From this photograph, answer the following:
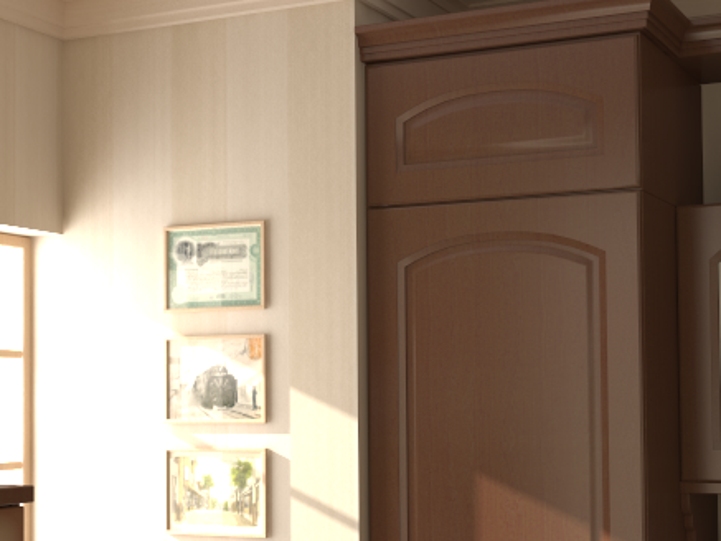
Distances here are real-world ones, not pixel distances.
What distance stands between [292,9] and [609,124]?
2.54 feet

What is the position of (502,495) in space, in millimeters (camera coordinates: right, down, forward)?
(295, 470, 3046)

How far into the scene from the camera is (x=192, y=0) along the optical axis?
3393mm

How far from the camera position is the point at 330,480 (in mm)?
3169

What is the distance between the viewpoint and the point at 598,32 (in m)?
3.03

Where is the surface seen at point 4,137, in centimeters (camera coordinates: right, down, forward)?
(-82, -30, 333)

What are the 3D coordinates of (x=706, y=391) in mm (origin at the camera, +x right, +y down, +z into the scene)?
(745, 262, 3176)

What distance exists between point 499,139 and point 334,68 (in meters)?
0.41

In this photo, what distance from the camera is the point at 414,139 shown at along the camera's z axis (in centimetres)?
319

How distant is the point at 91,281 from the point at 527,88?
44.6 inches

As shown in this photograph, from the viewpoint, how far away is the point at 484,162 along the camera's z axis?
10.2 feet

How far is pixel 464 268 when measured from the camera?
3.12m

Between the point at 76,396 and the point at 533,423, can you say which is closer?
the point at 533,423

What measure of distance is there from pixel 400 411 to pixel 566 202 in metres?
0.57

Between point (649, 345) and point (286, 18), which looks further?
point (286, 18)

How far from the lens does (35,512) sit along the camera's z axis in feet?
11.5

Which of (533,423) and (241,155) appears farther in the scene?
(241,155)

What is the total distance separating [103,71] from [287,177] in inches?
22.7

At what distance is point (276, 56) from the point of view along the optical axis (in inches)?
130

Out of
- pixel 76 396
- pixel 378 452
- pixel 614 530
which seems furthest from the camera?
pixel 76 396

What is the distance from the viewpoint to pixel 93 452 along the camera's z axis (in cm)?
344

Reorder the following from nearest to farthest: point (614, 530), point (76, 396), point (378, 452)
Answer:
point (614, 530) → point (378, 452) → point (76, 396)

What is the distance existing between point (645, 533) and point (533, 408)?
338 mm
